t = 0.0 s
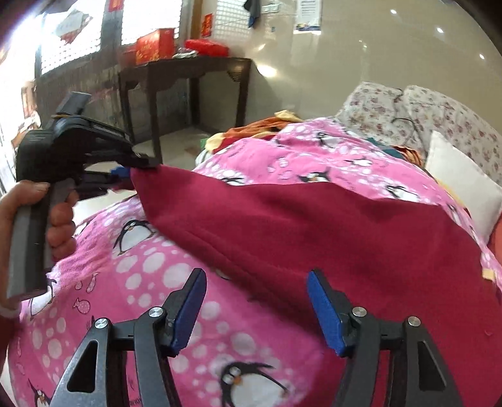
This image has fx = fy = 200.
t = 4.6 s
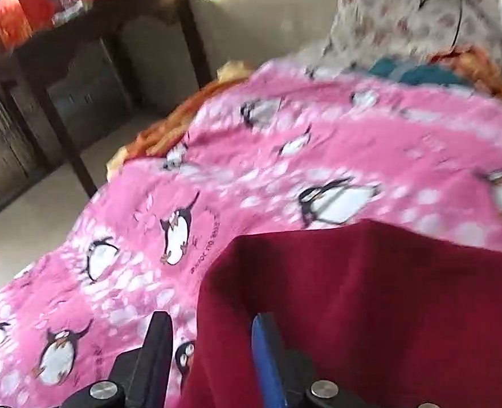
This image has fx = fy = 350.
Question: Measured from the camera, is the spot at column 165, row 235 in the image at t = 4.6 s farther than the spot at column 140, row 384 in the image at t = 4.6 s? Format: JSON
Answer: {"estimate": true}

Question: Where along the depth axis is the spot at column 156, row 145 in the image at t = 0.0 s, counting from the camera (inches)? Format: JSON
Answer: {"estimate_in": 47.6}

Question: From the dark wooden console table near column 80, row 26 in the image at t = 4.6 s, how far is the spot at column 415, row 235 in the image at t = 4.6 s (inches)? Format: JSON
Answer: {"estimate_in": 56.9}

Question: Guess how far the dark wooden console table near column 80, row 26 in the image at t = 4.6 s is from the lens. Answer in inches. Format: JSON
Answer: {"estimate_in": 45.6}

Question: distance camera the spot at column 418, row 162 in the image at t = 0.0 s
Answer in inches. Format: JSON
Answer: {"estimate_in": 18.9}

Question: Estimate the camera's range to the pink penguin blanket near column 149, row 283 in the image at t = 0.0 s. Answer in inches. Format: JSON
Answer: {"estimate_in": 5.3}

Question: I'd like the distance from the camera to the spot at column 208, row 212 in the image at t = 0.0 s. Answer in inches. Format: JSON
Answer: {"estimate_in": 7.5}

